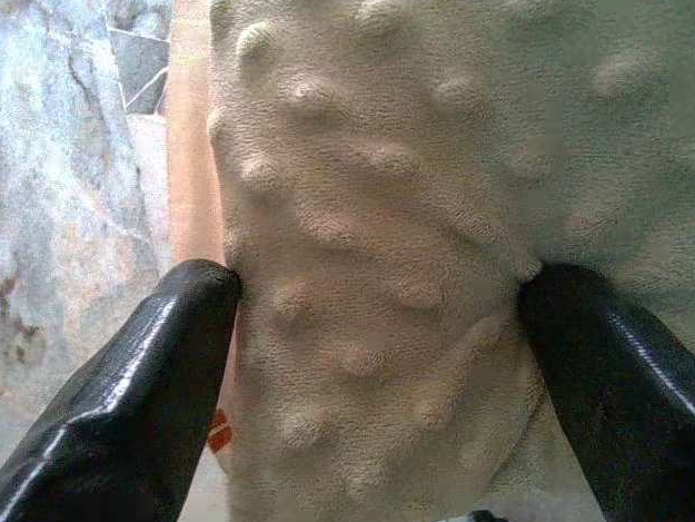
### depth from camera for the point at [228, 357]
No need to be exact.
~97 mm

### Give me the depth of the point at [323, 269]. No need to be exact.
~89 mm

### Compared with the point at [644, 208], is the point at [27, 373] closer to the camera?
no

